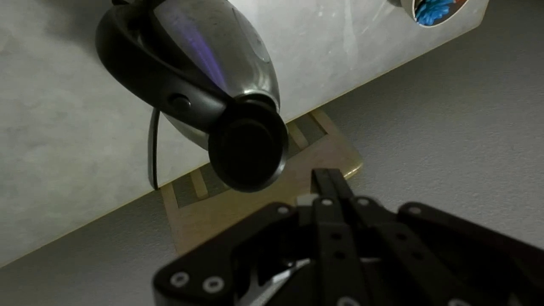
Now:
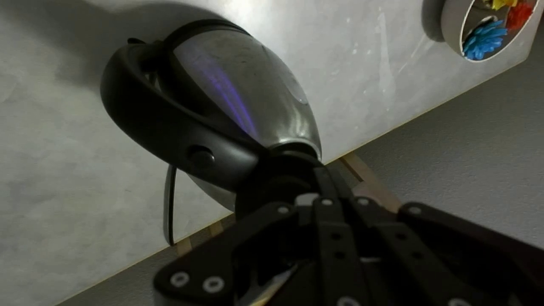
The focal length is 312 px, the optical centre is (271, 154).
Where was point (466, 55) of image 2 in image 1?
[417, 20]
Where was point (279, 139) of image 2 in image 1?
[244, 90]
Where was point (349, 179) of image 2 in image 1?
[315, 132]
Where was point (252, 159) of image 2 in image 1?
[221, 105]
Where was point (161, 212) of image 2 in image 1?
[146, 159]
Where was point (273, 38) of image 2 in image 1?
[244, 1]
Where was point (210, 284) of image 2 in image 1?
on the gripper
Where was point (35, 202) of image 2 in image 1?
[30, 147]
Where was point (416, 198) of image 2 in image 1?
[373, 150]
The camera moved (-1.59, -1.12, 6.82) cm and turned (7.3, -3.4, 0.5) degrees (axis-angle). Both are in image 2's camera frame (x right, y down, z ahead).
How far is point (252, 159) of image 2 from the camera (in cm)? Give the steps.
In image 1: (221, 105)
Lens distortion: small
With the camera's turn undone = (221, 105) rotated by (-7.3, 3.4, -0.5) degrees = (240, 146)
Parallax in y = 146 - 159 = -13 px
Pixels from centre = 146 - 154 = -8 px
Depth = (focal length * move down - pixels from centre * move ahead) / parallax = (312 * (-1.12) - (-8) * 6.82) / (-13) = (-349.44 - (-54.56)) / (-13) = -294.88 / (-13) = 22.7 cm
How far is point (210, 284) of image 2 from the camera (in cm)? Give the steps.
In image 1: it moves with the camera, so can't triangulate
Depth: about 8.7 cm
